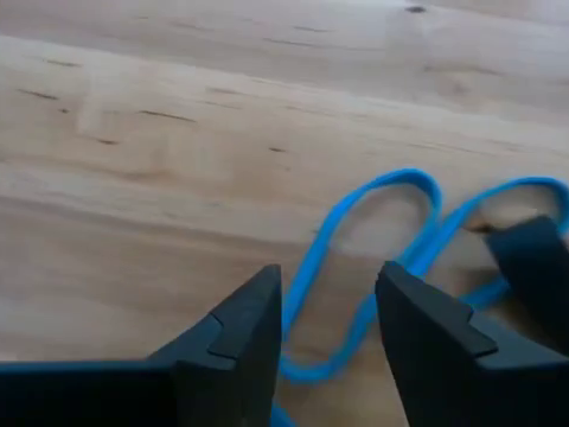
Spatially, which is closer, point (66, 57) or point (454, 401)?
point (454, 401)

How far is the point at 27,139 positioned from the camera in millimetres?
131

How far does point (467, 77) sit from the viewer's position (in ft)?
0.467

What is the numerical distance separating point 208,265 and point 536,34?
0.153m

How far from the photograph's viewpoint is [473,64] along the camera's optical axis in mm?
143

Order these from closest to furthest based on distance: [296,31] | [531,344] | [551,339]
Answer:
[531,344], [551,339], [296,31]

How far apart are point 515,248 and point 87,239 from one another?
136 millimetres

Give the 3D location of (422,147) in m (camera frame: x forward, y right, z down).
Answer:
(0.136, 0.050, -0.024)

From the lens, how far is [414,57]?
5.63 inches

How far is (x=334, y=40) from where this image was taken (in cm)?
14.3

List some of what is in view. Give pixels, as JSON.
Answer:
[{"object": "blue band", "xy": [417, 256]}, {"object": "black band", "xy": [557, 285]}]

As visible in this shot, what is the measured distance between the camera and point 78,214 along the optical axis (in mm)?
127

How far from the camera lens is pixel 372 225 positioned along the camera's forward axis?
0.427 feet

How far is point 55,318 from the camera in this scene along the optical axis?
12.1 centimetres

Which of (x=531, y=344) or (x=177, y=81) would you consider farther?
(x=177, y=81)

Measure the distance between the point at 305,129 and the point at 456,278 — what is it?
2.86 inches

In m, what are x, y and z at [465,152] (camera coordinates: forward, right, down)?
(0.136, 0.065, -0.022)

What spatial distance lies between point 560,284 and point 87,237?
0.494 ft
